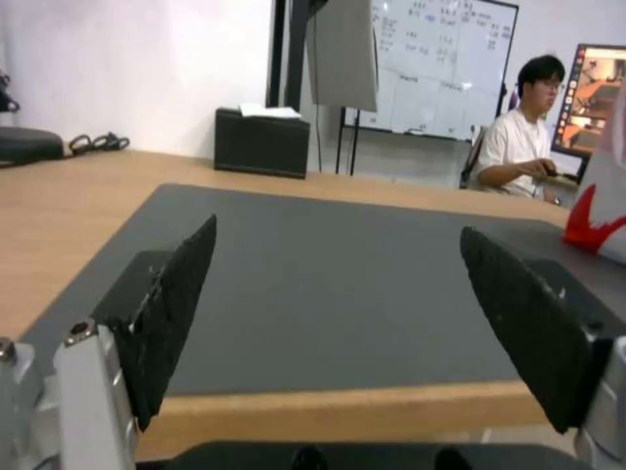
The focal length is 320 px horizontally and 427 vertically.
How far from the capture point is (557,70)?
1.875m

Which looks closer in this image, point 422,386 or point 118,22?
point 422,386

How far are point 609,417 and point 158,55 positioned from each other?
835 millimetres

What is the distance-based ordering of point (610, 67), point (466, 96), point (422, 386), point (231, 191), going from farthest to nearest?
point (466, 96) > point (610, 67) > point (231, 191) > point (422, 386)

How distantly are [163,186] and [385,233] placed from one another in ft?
1.189

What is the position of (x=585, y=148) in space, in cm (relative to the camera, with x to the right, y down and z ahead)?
(116.1, -28.7, 133.0)

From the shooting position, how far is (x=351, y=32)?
1.687 m

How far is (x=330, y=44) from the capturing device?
1.804 metres

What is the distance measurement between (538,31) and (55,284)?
147.53 inches

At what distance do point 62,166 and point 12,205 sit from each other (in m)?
0.194

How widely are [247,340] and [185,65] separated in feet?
2.150

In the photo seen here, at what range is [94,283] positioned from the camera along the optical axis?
260 millimetres

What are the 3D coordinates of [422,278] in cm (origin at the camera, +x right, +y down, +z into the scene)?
(13.1, 3.6, 37.8)

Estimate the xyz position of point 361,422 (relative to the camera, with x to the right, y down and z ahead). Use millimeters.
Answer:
(31, 89, 204)

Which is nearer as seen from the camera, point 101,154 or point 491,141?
point 101,154

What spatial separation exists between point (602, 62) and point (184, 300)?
1.844m

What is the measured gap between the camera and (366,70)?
5.661 feet

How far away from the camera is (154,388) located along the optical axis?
0.282ft

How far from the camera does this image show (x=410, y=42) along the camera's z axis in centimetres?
269.6

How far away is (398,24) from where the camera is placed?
8.646ft

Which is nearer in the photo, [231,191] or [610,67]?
[231,191]

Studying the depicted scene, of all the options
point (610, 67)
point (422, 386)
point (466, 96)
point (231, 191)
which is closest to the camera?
point (422, 386)

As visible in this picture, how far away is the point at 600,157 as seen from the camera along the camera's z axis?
1.618 ft
